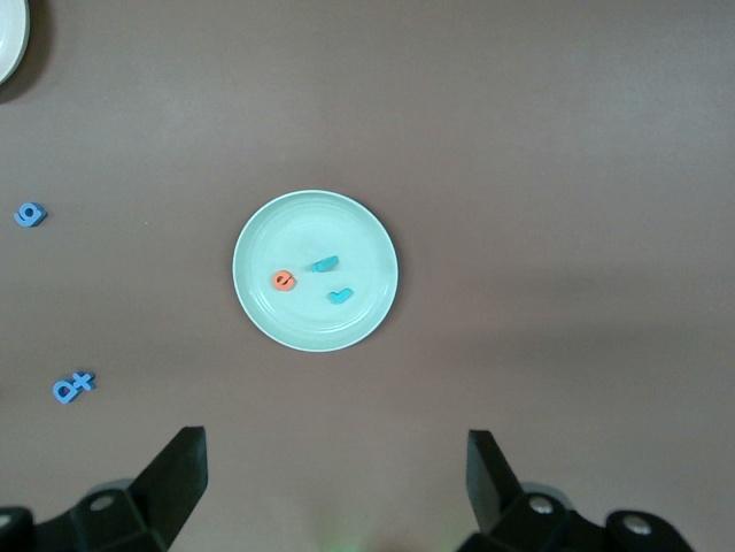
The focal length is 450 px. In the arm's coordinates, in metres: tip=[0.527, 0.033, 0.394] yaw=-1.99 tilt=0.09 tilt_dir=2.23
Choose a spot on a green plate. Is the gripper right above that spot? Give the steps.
Green plate: pixel (262, 235)
Going straight down, the gripper lands at: (372, 264)
Gap right in the picture ≈ -0.133 m
Gap up in the picture ≈ 0.037 m
Picture right, in the arm's axes = (cos(yaw), sin(yaw)) = (cos(-1.99), sin(-1.99)) = (-0.407, -0.913)
Picture up, in the arm's axes = (-sin(yaw), cos(yaw)) = (0.913, -0.407)
Move = gap right * picture right + gap up * picture up = -0.133 * (-0.407, -0.913) + 0.037 * (0.913, -0.407) = (0.088, 0.106) m
Target = tip + move = (0.527, 0.033) + (0.088, 0.106) = (0.615, 0.139) m
Distance to move = sqrt(0.088^2 + 0.106^2) = 0.138 m
Lined up (within 0.02 m)? 0.138 >= 0.02, so no
